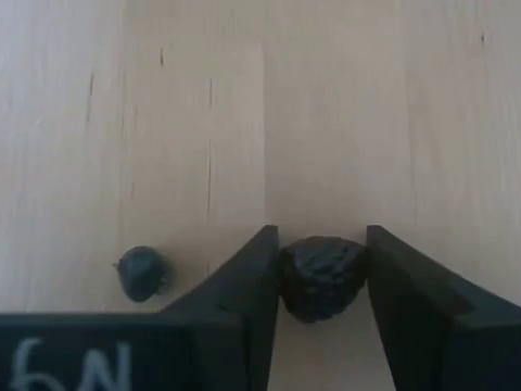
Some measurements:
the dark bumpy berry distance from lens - 88mm.
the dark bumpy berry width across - 22mm.
